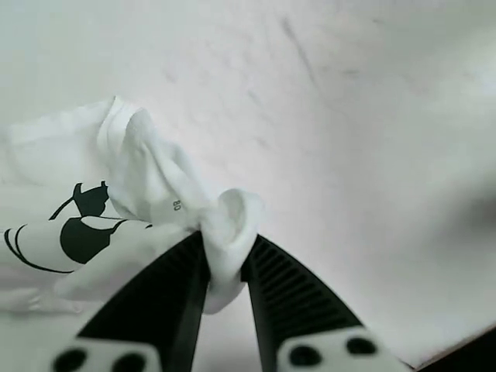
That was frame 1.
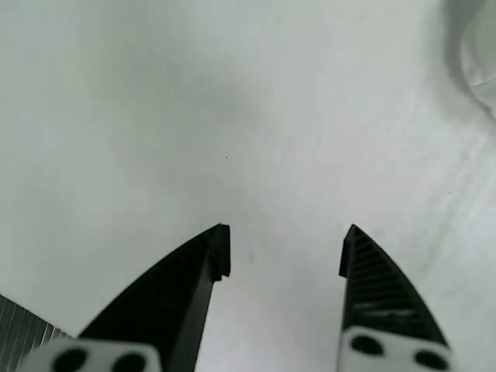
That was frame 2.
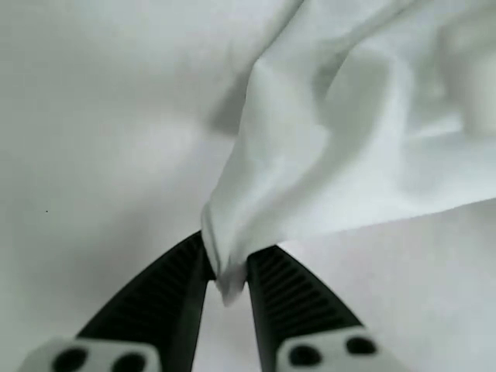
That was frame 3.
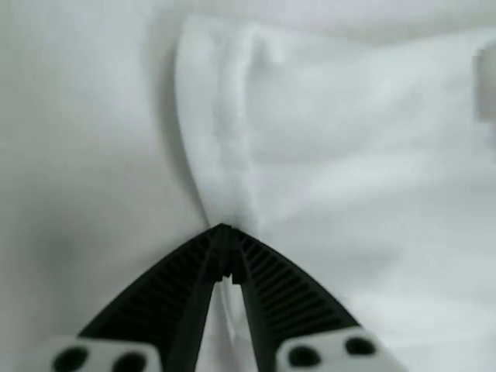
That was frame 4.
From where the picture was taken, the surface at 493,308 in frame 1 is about 0.261 m away.
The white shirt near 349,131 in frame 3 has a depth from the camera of 0.176 m.
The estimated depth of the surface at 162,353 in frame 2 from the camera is 0.077 m.
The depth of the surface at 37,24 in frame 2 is 0.251 m.
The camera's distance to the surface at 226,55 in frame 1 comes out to 0.257 m.
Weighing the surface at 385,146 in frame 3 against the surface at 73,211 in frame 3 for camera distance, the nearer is the surface at 385,146 in frame 3.
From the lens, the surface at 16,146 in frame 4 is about 0.124 m away.
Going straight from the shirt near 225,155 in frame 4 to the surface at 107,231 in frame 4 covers 0.054 m.
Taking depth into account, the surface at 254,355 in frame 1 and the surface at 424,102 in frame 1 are 0.233 m apart.
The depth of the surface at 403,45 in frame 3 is 0.168 m.
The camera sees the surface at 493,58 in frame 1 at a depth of 0.238 m.
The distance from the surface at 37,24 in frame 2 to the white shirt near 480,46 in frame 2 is 0.285 m.
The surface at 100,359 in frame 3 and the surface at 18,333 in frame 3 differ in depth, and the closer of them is the surface at 100,359 in frame 3.
